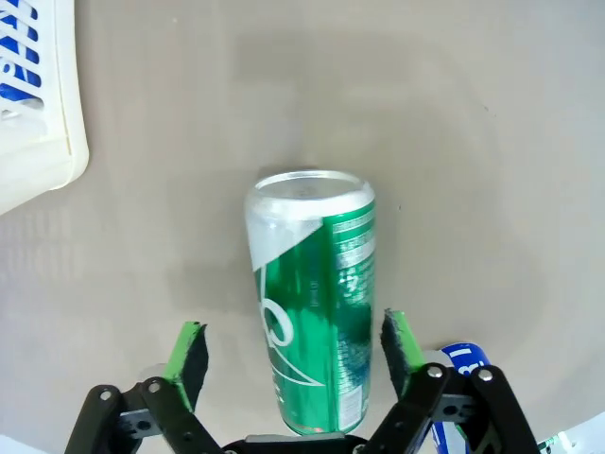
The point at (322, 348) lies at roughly 13.7 centimetres from the camera.
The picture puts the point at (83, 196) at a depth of 16.2 centimetres.
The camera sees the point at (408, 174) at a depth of 16.1 centimetres.
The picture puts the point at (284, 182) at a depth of 14.3 centimetres.
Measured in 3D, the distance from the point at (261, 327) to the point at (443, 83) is 16.6 centimetres.
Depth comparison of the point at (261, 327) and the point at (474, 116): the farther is the point at (261, 327).
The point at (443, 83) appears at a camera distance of 14.4 centimetres.
